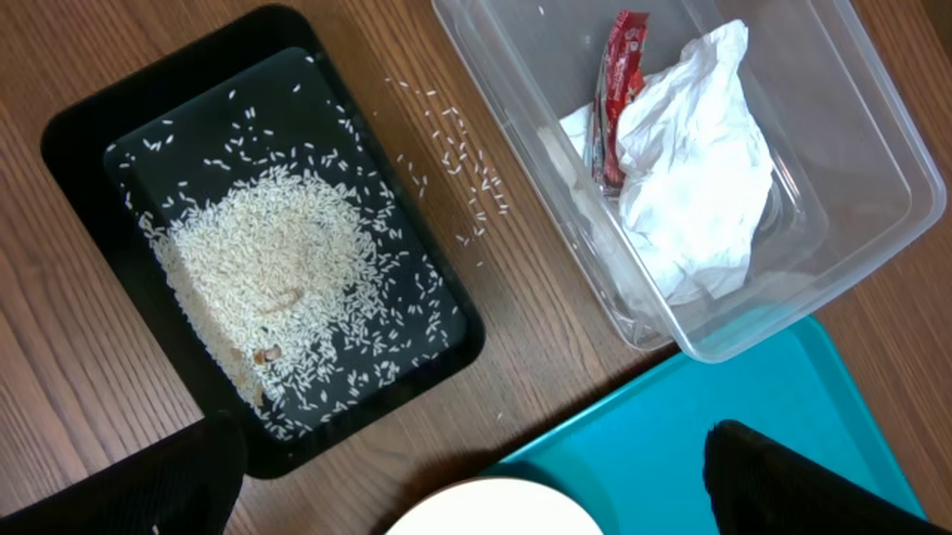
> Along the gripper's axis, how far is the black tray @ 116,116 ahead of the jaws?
267 mm.
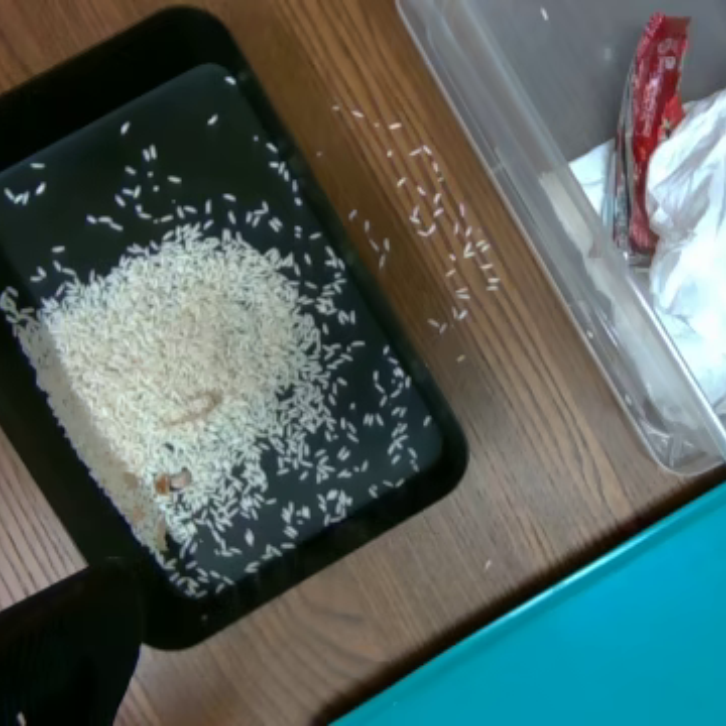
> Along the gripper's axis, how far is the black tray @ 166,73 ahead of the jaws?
302 mm.
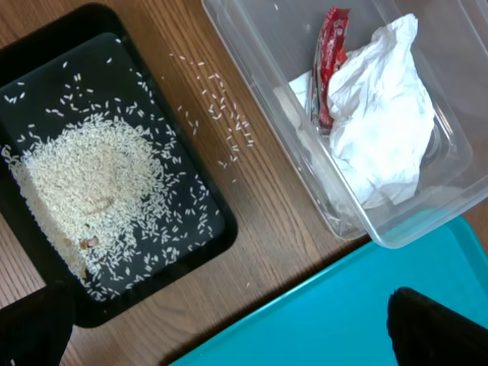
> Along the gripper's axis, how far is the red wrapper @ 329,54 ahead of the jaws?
296 mm.
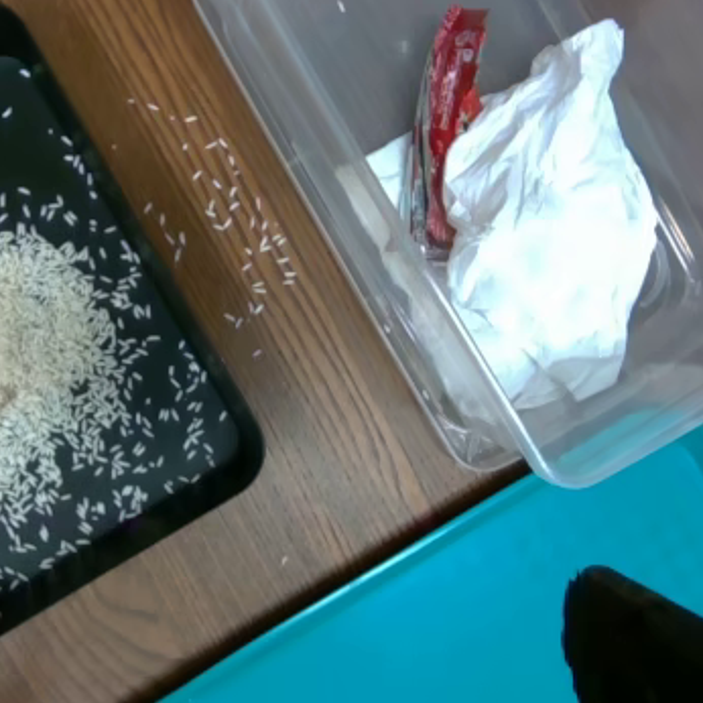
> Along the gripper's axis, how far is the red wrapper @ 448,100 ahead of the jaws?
296 mm.
